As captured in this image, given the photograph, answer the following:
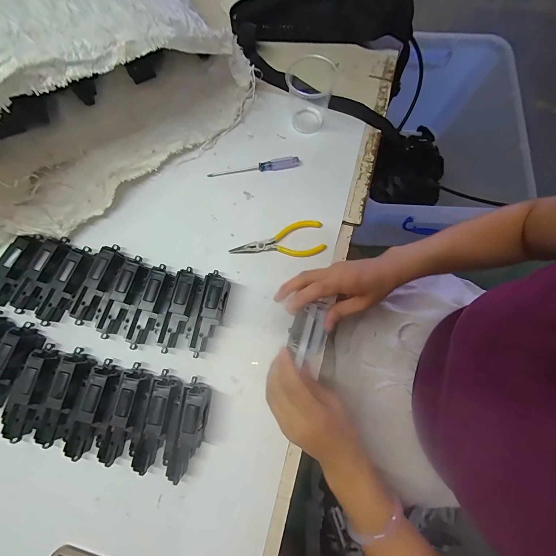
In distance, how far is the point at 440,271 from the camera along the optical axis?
14.02 inches

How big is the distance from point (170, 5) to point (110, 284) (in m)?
0.344

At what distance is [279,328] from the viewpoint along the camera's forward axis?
0.360 m

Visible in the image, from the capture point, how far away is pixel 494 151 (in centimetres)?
101.9

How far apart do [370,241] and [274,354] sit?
2.557ft

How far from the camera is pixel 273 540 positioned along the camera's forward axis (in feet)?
0.994

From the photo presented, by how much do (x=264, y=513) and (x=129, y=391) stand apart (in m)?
0.201

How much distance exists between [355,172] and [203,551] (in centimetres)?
49.6

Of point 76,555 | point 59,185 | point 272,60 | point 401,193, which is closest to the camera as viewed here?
point 76,555

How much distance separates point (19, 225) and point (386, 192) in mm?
1081

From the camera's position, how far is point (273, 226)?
15.30 inches

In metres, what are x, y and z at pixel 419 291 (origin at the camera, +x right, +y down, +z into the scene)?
(0.215, 0.021, 0.424)

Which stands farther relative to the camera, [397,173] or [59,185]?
[397,173]

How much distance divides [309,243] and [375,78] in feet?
0.960

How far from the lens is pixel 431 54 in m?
0.892

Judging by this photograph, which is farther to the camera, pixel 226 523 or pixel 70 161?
pixel 70 161

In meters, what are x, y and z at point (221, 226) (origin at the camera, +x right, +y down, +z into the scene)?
(-0.079, -0.072, 0.390)

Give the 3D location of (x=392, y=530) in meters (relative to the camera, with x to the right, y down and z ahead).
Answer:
(0.115, 0.255, 0.282)

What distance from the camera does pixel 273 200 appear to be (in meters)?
0.391

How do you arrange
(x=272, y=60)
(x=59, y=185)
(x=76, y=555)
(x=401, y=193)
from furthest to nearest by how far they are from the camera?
(x=401, y=193)
(x=272, y=60)
(x=59, y=185)
(x=76, y=555)

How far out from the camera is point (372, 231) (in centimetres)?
91.6

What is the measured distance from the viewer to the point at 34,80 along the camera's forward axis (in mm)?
257

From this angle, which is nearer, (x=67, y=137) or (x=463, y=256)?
(x=463, y=256)
